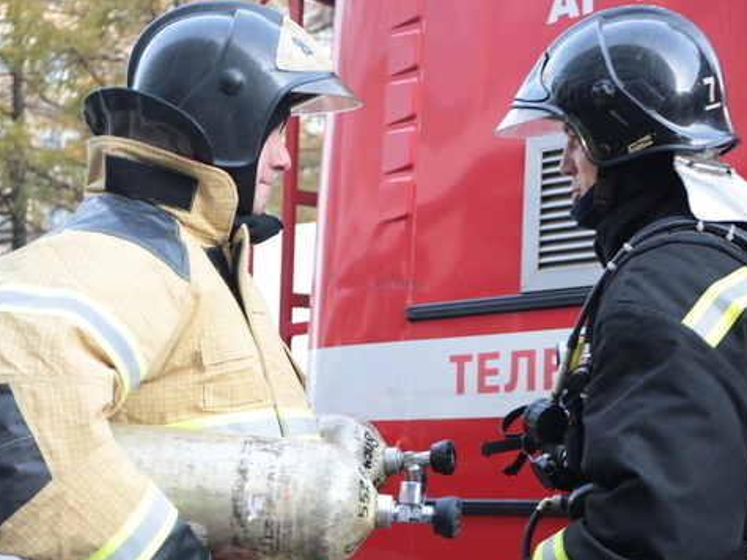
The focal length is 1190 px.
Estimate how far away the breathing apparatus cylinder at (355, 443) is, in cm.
234.2
